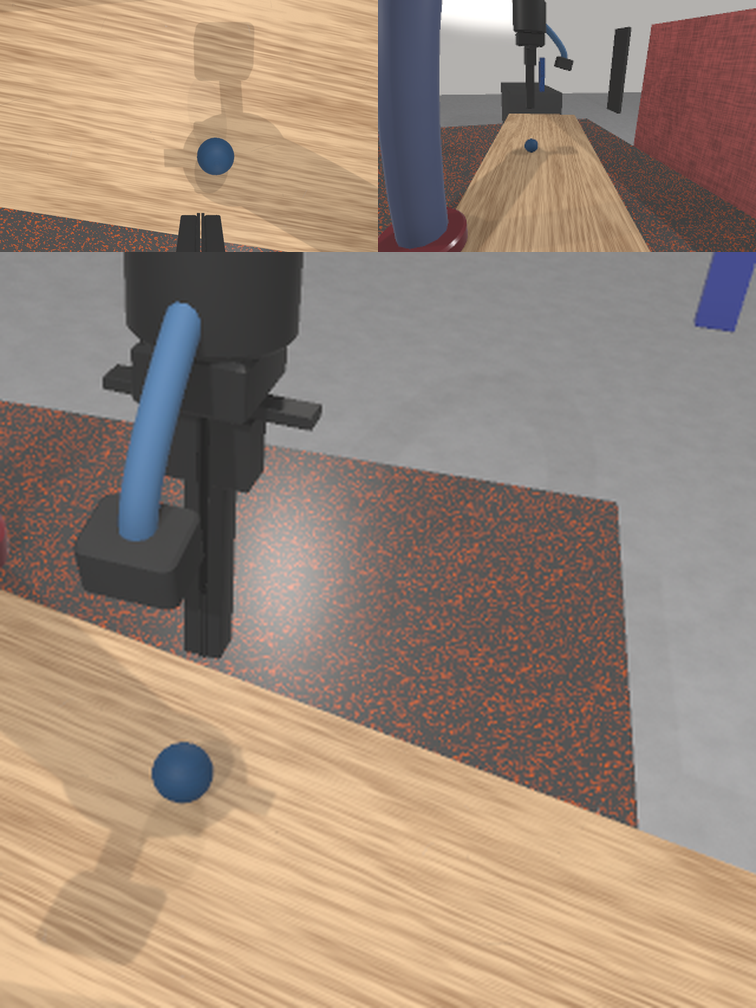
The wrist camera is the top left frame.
Prompt: How far are the pincers' tips from the ball in m? Leave out the unit.
Response: 0.073

